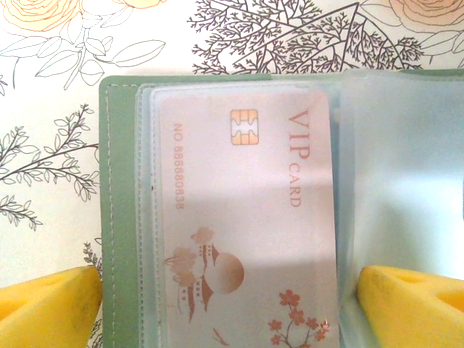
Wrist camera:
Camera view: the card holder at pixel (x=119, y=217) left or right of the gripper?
left
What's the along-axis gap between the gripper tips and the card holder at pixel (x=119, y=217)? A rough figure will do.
approx. 1 cm
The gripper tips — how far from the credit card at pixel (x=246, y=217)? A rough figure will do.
approx. 2 cm
